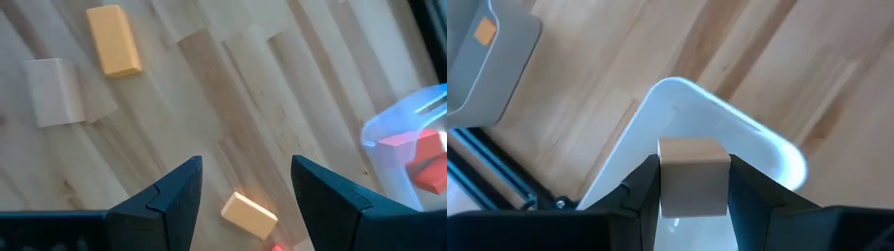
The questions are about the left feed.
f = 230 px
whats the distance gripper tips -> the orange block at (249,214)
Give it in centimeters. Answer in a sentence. Measured from the fingertips, the orange block at (249,214) is 18 centimetres away.
